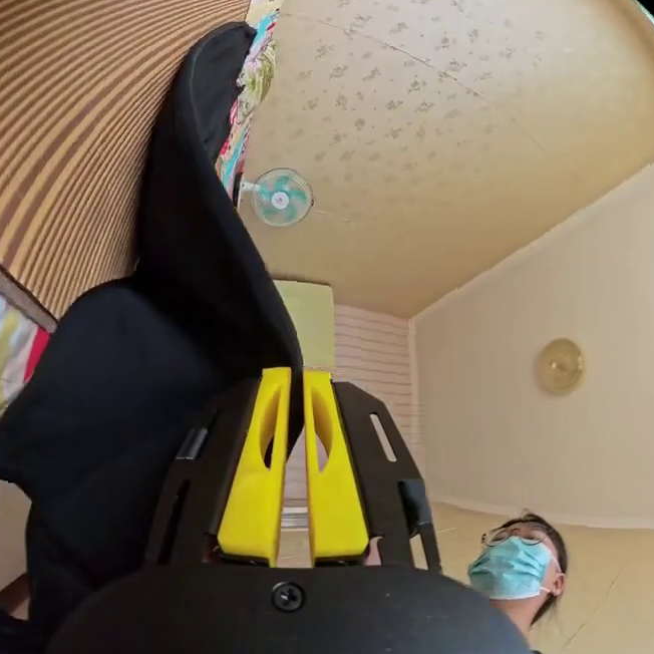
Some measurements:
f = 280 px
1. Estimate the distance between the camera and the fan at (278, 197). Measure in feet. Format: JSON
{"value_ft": 5.8}
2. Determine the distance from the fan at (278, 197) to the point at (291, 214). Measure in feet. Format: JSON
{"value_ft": 0.5}
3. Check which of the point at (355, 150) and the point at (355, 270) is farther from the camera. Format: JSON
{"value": "point at (355, 270)"}
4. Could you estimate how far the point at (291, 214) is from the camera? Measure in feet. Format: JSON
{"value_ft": 6.1}
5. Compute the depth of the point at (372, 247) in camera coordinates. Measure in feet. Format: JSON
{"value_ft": 8.8}
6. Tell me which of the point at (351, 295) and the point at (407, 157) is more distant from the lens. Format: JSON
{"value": "point at (351, 295)"}
